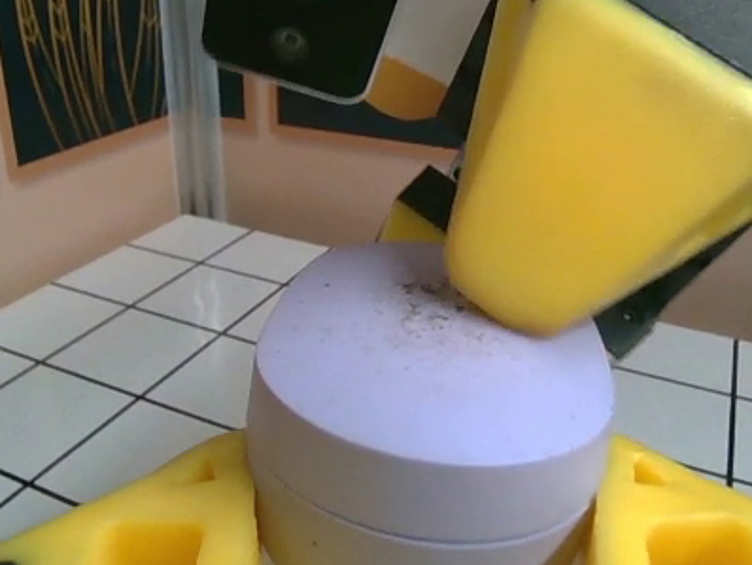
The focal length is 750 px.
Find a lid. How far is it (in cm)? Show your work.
Pixel: (424, 420)
Edge pixels: (255, 369), (611, 414)
Apparent span = sqrt((611 - 255)^2 + (414 - 369)^2) = 359 px
Physical span: about 3.5 cm
Distance = focal length * physical span / apparent span = 750 * 3.5 / 359 = 7.3 cm
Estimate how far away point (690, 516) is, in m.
0.069
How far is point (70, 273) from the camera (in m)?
0.750
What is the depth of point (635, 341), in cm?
16.5
